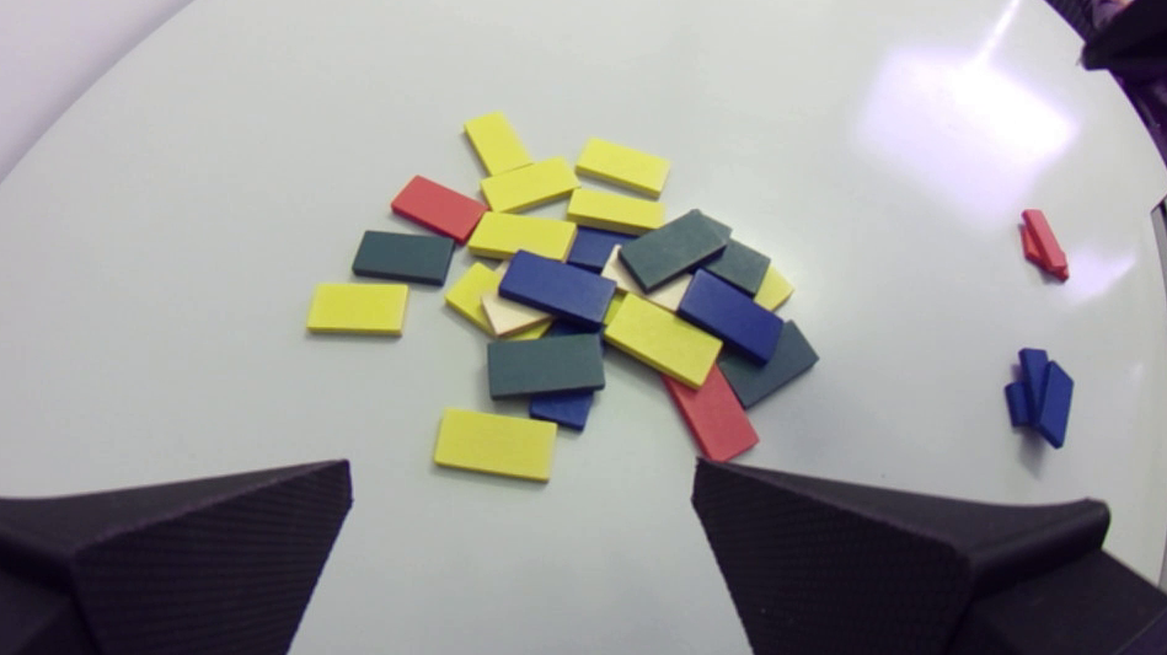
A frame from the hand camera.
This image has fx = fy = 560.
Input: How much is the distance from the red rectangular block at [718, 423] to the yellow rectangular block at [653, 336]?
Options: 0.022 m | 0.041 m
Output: 0.041 m
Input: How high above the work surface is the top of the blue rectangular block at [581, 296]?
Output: 0.016 m
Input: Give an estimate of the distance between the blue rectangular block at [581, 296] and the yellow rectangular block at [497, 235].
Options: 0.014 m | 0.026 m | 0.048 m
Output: 0.048 m
